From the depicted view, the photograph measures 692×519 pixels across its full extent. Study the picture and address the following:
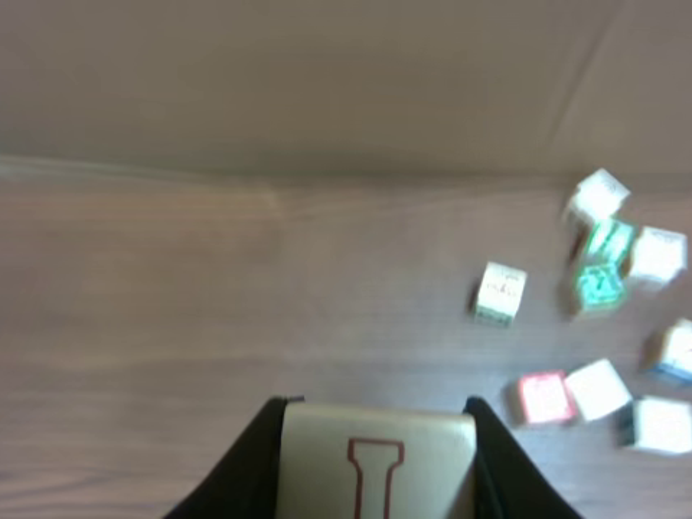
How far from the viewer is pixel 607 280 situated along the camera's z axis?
31.8cm

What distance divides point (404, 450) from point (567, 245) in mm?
345

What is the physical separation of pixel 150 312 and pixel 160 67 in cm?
18.1

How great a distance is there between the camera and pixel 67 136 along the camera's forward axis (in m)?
0.402

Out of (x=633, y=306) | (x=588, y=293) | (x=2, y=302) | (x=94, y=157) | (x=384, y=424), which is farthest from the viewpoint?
(x=94, y=157)

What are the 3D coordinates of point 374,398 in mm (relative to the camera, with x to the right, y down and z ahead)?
(20, 98, 330)

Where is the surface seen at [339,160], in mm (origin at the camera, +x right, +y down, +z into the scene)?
(-5, -83, 396)

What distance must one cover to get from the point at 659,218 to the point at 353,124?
0.260 meters

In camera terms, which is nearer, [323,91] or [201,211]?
[323,91]

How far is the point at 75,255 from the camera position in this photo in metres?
0.400

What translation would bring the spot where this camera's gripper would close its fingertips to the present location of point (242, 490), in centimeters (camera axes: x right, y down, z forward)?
(-1.6, -0.5, -3.6)

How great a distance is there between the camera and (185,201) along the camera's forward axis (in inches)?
16.30

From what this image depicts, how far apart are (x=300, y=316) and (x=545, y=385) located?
0.588 ft

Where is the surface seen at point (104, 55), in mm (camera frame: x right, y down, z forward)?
(-159, -135, 314)

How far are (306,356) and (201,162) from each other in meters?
0.199

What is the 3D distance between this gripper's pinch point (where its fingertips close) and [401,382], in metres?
0.246

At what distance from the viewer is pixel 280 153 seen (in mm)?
395

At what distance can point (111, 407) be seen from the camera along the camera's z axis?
0.343 metres

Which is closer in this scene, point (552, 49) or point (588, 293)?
point (552, 49)

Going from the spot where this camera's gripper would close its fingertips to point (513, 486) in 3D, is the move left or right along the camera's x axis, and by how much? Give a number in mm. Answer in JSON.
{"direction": "right", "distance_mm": 19}

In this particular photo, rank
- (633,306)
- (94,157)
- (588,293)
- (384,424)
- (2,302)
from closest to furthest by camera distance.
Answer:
(384,424) → (588,293) → (633,306) → (2,302) → (94,157)

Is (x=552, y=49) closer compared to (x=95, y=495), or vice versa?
(x=552, y=49)

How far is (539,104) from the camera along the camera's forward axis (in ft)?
1.043

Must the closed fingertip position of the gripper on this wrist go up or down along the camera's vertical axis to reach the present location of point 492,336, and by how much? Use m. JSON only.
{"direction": "down", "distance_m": 0.023}

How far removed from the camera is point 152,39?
29.7 cm

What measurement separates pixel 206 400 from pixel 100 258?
0.157 meters

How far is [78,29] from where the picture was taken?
29.6 centimetres
